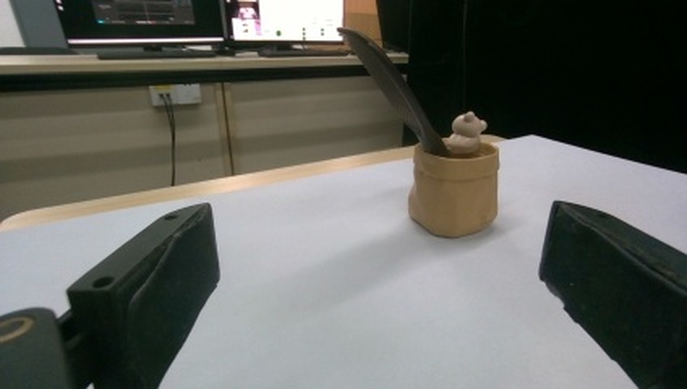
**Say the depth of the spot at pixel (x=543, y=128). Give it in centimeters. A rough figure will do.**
127 cm.

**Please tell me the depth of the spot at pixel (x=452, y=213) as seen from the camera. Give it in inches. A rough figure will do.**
12 in.

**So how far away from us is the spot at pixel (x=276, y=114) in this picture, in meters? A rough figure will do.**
1.55 m.

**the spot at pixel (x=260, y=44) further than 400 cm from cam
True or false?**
False.

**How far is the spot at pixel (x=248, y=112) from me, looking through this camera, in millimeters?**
1484 mm.

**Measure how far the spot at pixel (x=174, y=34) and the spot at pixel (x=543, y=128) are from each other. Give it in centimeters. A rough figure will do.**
156 cm.

